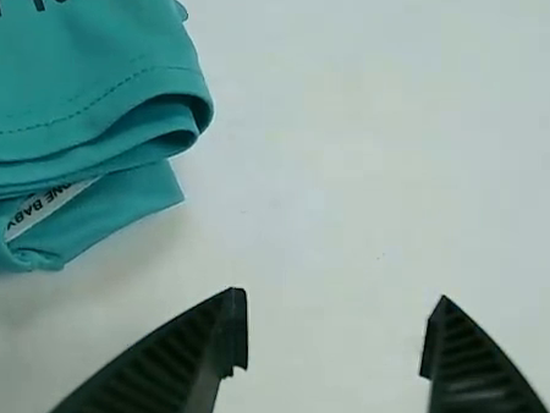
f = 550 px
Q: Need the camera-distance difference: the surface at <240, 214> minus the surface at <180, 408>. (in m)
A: Approximately 0.113 meters.
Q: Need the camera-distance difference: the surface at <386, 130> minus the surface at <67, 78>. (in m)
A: Approximately 0.059 meters.
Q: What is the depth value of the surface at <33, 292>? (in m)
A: Looks like 0.177 meters.
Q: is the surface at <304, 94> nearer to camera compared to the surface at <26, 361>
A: No
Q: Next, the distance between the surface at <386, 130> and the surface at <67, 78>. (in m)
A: Estimated: 0.124 meters.
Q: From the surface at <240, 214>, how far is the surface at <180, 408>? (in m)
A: Around 0.117 meters.
